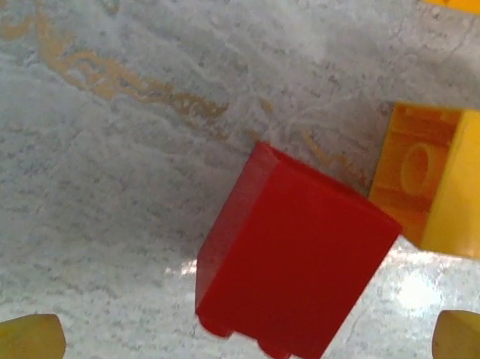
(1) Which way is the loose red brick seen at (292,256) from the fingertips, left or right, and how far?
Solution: right: 1cm
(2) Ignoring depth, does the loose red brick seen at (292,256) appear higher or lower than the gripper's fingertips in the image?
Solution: higher
